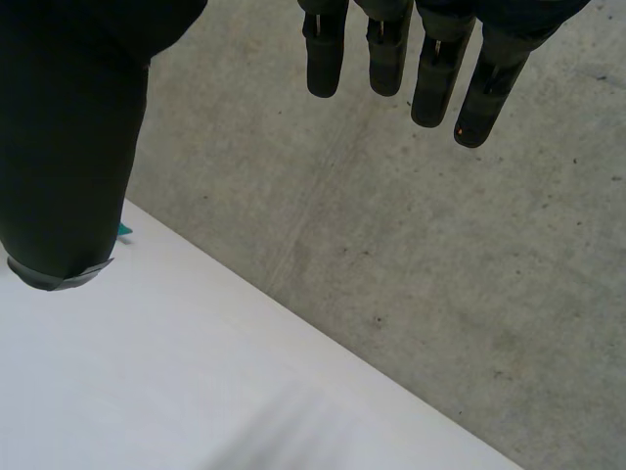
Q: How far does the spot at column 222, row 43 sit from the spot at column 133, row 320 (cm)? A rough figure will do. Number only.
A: 58
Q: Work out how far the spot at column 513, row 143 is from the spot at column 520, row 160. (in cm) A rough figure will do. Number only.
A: 3
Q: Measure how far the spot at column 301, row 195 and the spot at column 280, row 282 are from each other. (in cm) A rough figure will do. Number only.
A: 17
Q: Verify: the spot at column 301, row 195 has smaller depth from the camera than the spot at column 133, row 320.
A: no
